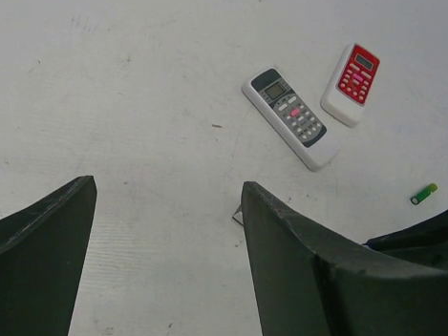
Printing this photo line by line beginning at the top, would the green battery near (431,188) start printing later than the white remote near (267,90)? yes
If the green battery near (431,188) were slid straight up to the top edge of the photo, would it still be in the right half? yes
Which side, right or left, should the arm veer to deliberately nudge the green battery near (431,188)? right
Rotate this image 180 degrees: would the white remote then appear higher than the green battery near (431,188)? no
